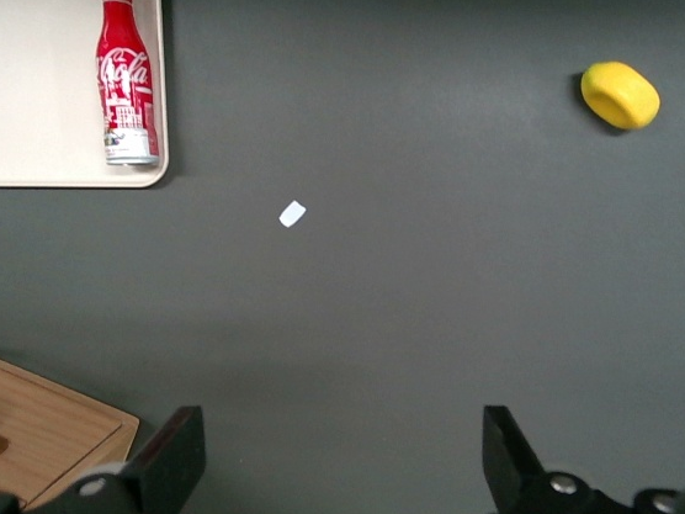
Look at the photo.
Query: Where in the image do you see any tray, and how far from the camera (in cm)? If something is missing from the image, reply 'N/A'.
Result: column 42, row 80, 54.9cm
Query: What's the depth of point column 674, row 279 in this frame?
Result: Approx. 52.8cm.
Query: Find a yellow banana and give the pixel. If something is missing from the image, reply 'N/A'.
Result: N/A
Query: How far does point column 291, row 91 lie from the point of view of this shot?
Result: Approx. 53.0cm.
